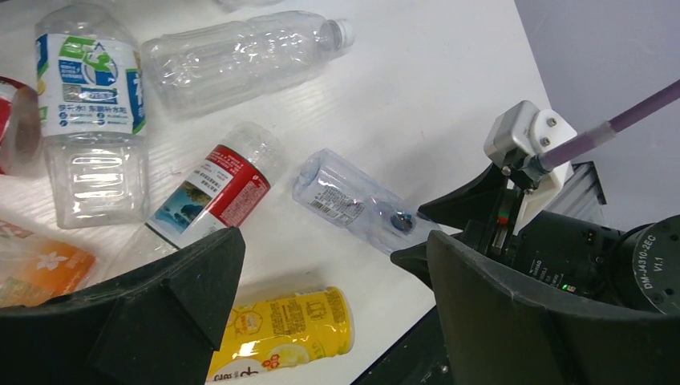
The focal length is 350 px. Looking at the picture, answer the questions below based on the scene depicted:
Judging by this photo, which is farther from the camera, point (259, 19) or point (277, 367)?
point (259, 19)

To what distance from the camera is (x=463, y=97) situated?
514 mm

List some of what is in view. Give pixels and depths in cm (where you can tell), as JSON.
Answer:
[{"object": "held clear bottle", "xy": [353, 200]}, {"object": "red-label bottle", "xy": [217, 185], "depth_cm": 29.0}, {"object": "yellow bottle", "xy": [281, 333], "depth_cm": 30.5}]

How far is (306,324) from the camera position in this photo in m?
0.315

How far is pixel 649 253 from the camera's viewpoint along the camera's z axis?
18.2 centimetres

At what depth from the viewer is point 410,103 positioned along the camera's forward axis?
465 mm

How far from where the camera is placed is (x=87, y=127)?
9.62 inches

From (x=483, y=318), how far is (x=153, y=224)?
0.879ft

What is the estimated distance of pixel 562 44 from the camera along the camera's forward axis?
59.9 cm

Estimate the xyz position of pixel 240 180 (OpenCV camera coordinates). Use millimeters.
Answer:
(-88, -13, 295)

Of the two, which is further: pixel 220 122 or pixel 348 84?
pixel 348 84

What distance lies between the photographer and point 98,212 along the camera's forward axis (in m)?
0.244

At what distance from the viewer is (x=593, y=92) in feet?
1.980

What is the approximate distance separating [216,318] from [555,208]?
0.644m

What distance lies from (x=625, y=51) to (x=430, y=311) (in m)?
0.513

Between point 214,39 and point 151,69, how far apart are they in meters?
0.088

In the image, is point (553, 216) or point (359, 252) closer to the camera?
point (553, 216)

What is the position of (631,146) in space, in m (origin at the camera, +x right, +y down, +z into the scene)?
(0.505, -0.088, 0.605)
